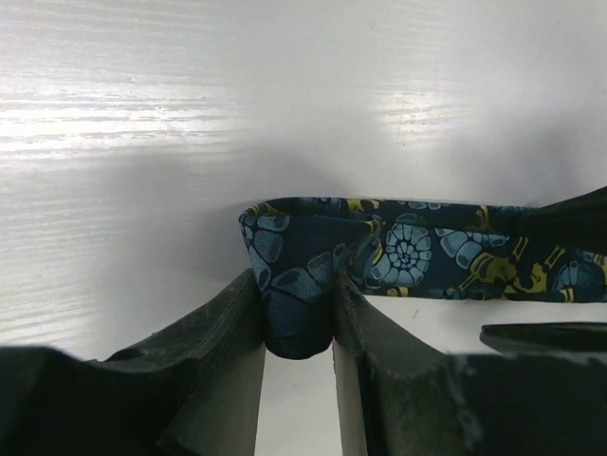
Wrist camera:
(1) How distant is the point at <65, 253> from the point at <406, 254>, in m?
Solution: 0.159 meters.
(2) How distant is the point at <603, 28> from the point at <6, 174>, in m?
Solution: 0.331 meters.
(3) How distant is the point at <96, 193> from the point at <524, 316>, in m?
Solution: 0.259 meters.
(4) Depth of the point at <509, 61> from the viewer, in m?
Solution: 0.231 meters.
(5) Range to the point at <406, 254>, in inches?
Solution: 8.5 inches.
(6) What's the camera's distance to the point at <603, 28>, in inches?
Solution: 9.9 inches.
